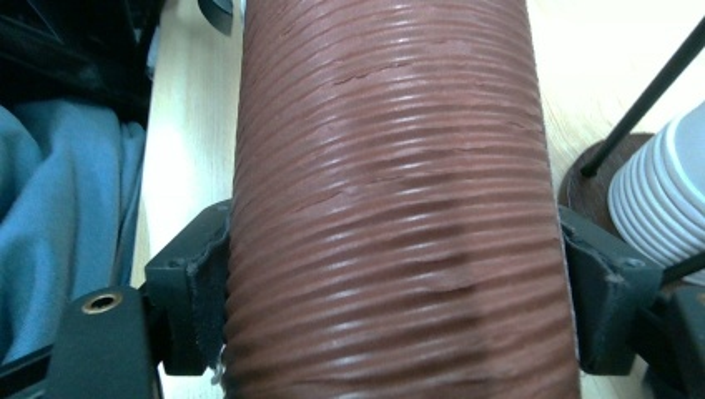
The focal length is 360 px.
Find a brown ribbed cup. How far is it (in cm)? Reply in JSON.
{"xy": [398, 300], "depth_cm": 5.1}
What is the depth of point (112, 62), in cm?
29.6
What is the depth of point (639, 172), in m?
0.169
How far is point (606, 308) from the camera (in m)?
0.065
